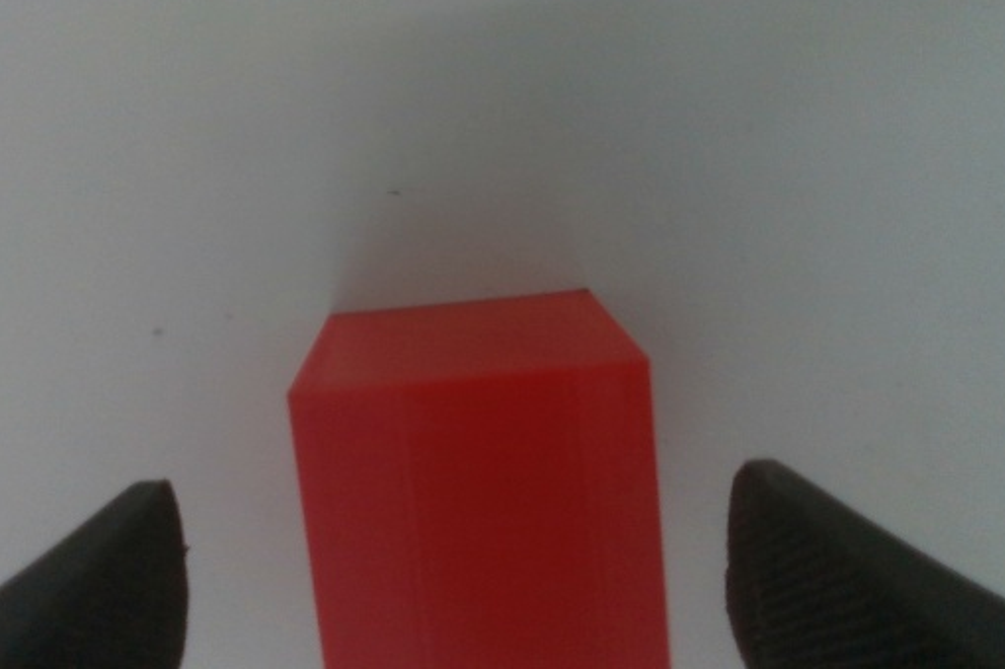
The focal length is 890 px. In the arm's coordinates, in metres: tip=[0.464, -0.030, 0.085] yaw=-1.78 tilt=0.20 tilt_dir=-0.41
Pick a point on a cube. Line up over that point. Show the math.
Cube: pixel (478, 476)
Spot straight below the gripper: (457, 506)
Error right in the image ≈ 0.003 m
Error up in the image ≈ 0.004 m
Image right, in the arm's axes = (cos(yaw), sin(yaw)) = (cos(-1.78), sin(-1.78)) = (-0.208, -0.978)
Image up, in the arm's axes = (-sin(yaw), cos(yaw)) = (0.978, -0.208)
Move = error right · image right + error up · image up = 0.003 · (-0.208, -0.978) + 0.004 · (0.978, -0.208) = (0.003, -0.004) m
Goal = tip + move = (0.464, -0.030) + (0.003, -0.004) = (0.467, -0.034) m
Distance to move = √(0.003² + (-0.004)²) = 0.005 m
Lined up already (within 0.02 m)? 0.005 < 0.02, so yes
